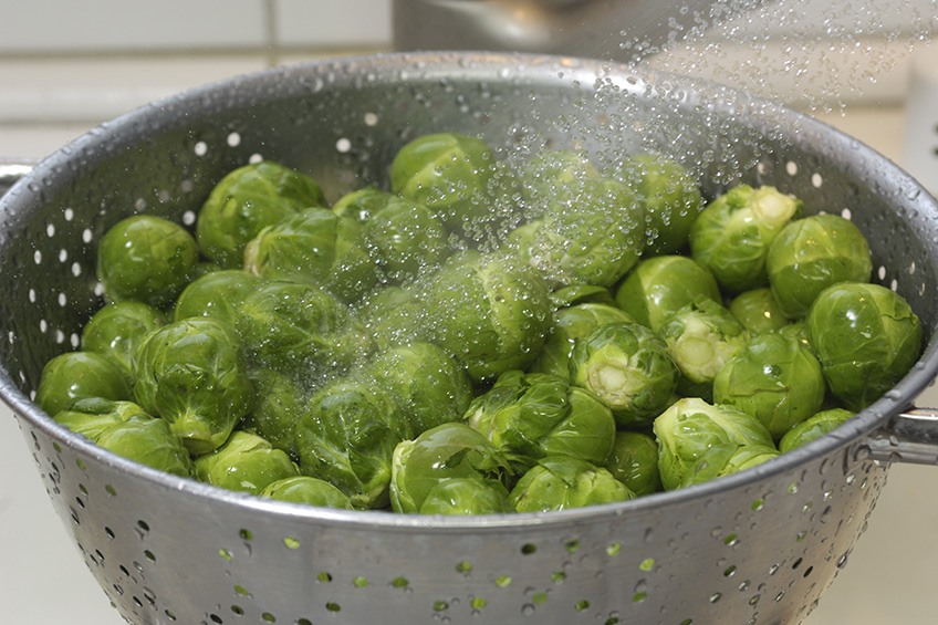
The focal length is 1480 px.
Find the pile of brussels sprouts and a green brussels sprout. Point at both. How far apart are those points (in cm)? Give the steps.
Pile of brussels sprouts: at (480, 332), depth ≈ 40.4 cm
Green brussels sprout: at (542, 419), depth ≈ 37.3 cm
Gap across the image ≈ 2.7 cm
Depth gap = 40.4 - 37.3 = 3.1 cm
Distance = √(gap across the image² + depth gap²) = √(2.7² + 3.1²) = 4.1 cm
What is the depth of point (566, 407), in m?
0.37
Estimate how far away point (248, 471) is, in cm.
37.2
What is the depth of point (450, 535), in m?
0.30
